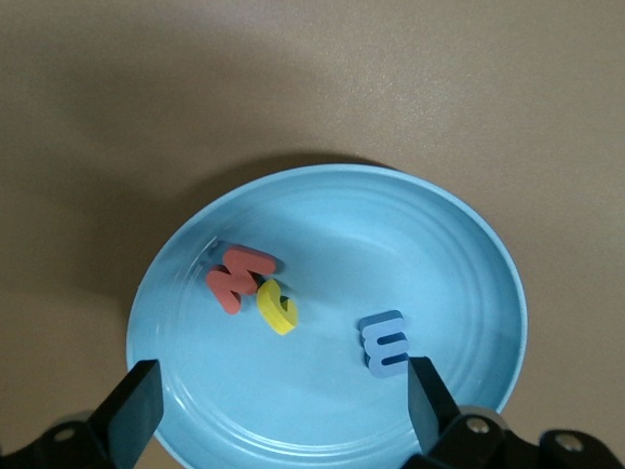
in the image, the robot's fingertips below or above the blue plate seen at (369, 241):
below
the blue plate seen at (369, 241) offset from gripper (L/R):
3.9 cm right
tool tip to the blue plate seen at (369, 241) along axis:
4.8 cm
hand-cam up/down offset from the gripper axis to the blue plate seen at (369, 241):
3.9 cm up
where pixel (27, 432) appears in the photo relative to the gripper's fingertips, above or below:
below
